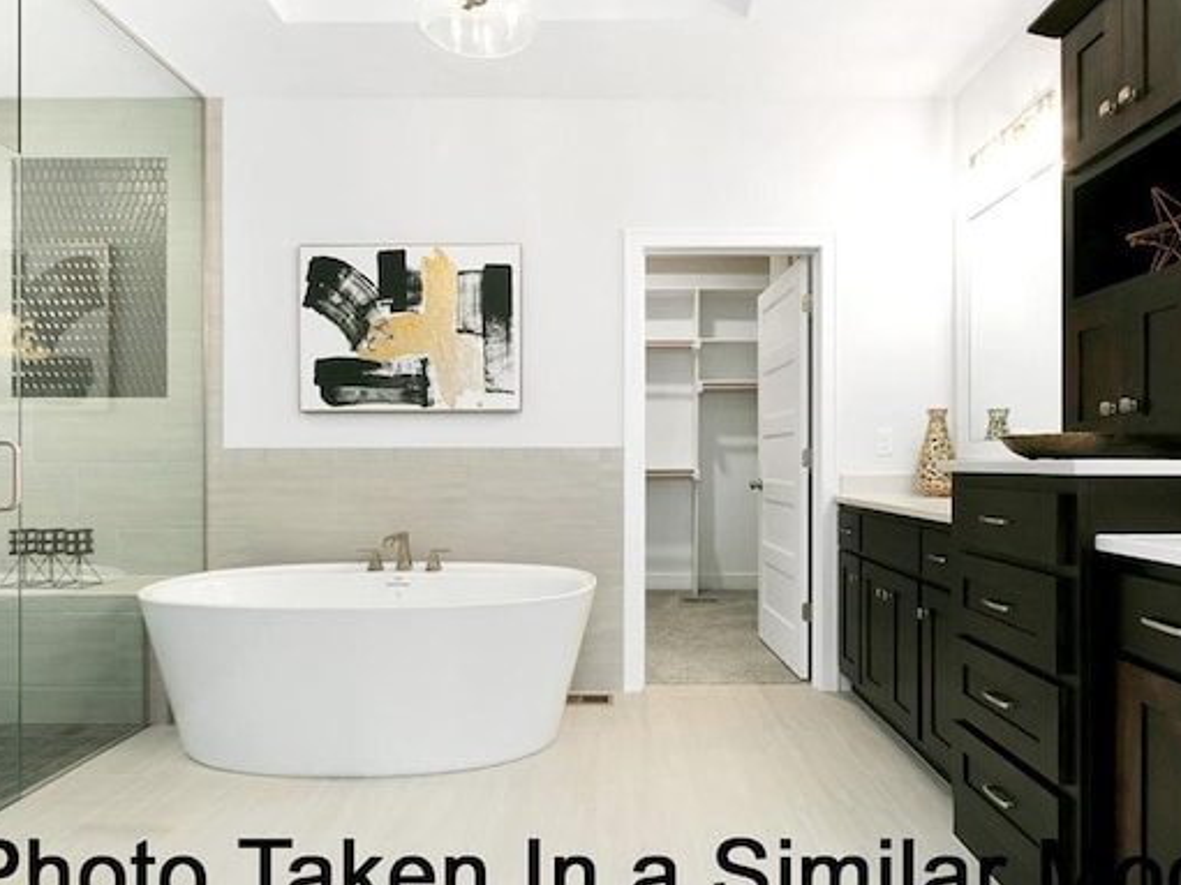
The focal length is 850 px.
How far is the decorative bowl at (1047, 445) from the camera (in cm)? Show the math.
Endpoints: (1004, 446), (1108, 442)
Real size: about 27.9 cm
Size in pixels = sqrt((1108 - 1004)^2 + (446 - 442)^2) = 104 px
Distance = focal length * real size / size in pixels = 850 * 27.9 / 104 = 228.0 cm
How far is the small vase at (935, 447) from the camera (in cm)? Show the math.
Endpoints: (942, 407), (931, 497)
Real size: about 39.2 cm
Size in pixels = sqrt((942 - 931)^2 + (497 - 407)^2) = 91 px
Distance = focal length * real size / size in pixels = 850 * 39.2 / 91 = 366.2 cm
